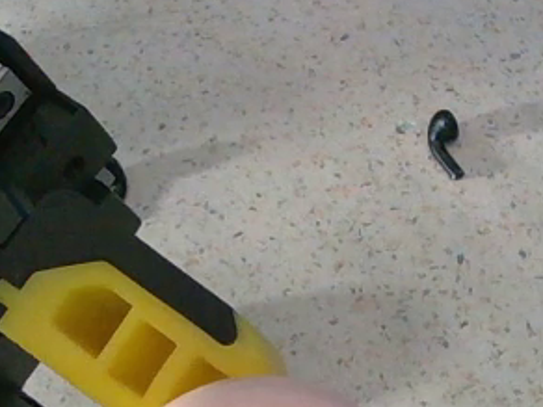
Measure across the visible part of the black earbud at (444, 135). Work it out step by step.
Physical size ≈ 2.8 cm
Endpoints: (442, 110), (447, 171)
Size in the image = √((447 − 442)² + (171 − 110)²) = 61 px
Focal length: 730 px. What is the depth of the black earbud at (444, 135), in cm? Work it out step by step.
Depth = focal length × physical size ÷ size in the image = 730 × 2.8 ÷ 61 = 33.5 cm
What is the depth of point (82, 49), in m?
0.39
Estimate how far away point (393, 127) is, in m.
0.35
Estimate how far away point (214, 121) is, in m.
0.36
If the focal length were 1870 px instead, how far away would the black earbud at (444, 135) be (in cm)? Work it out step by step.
Depth = focal length × physical size ÷ size in the image = 1870 × 2.8 ÷ 61 = 85.8 cm
